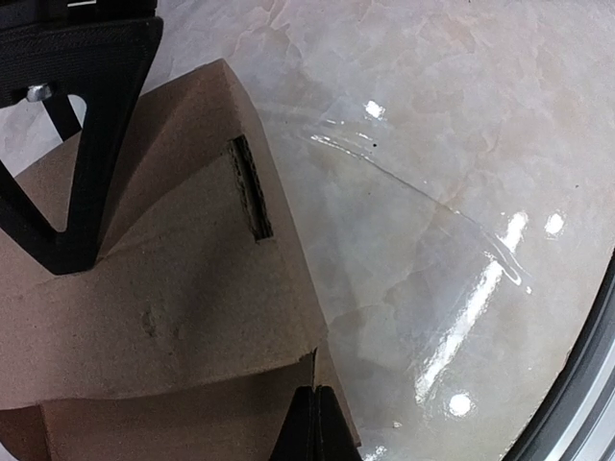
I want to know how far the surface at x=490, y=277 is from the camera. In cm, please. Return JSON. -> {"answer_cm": 12.6}
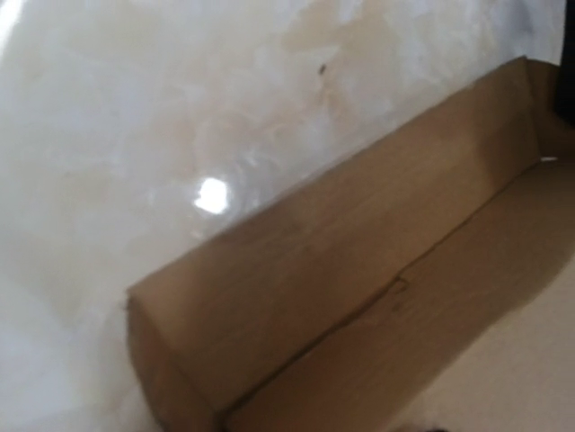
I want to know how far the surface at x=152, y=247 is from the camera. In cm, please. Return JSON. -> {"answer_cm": 12.2}
